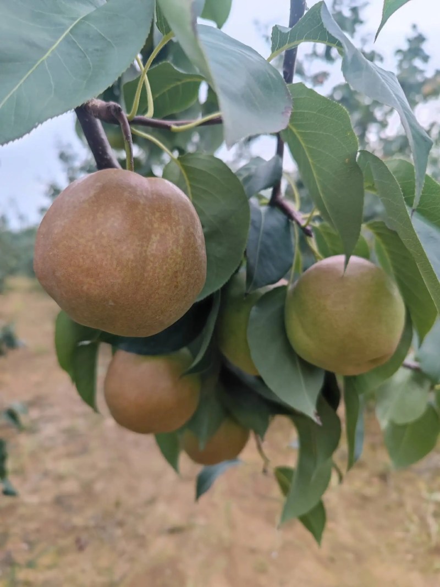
<question>What depth would a depth sensor at the camera report for the sunlit leaf at <327, 160>?
(1) 95 millimeters (2) 175 millimeters (3) 52 millimeters (4) 323 millimeters</question>
<answer>4</answer>
<question>what depth is the leaf stem at <144, 73> at
(1) 907 millimeters (2) 524 millimeters (3) 303 millimeters (4) 1568 millimeters</question>
<answer>3</answer>
<question>Tell me the distance from the camera to the green leaf at <383, 94>.
(1) 259 millimeters (2) 568 millimeters</question>
<answer>1</answer>
<question>Order the ripe pear at <122, 252> and the green pear at <345, 316> by distance to the camera: which is closest?
(1) the ripe pear (2) the green pear</question>
<answer>1</answer>
<question>I need to know: is the spot at <23, 102> nearer the camera than the spot at <234, 221> is?
(1) No (2) Yes</question>
<answer>2</answer>
<question>Please give distance of the ripe pear at <122, 252> from the leaf stem at <144, 73>.
(1) 52 millimeters (2) 99 millimeters (3) 189 millimeters</question>
<answer>2</answer>
